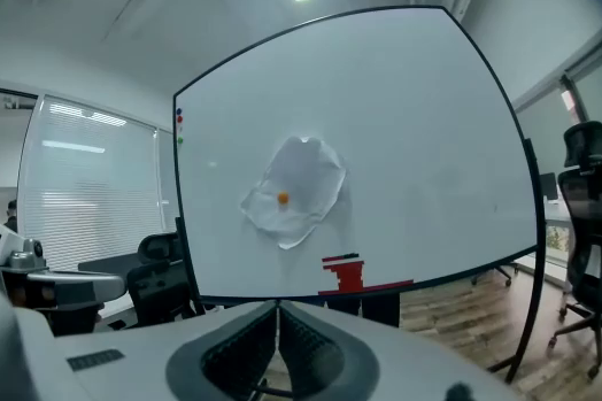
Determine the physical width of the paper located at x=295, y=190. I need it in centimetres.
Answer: Maybe 29.3 centimeters.
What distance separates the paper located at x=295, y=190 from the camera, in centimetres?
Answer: That's 46.0 centimeters.
